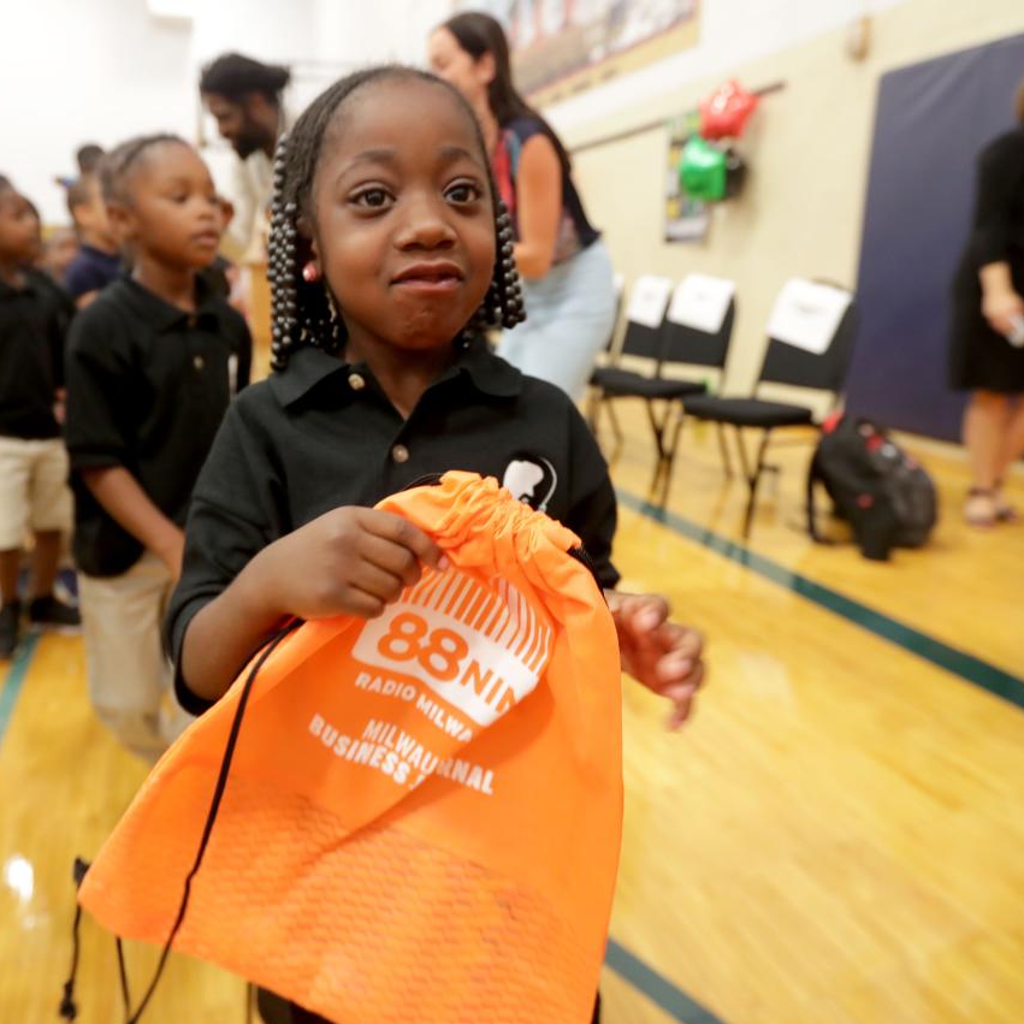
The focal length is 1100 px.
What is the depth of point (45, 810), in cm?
181.2
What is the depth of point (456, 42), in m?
1.877
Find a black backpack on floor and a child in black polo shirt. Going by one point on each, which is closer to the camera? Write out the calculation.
Black backpack on floor: at (872, 486), depth ~ 309.7 cm
Child in black polo shirt: at (143, 422), depth ~ 151.2 cm
Compare the depths: 151.2 < 309.7
Answer: child in black polo shirt
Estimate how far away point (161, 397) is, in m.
1.503
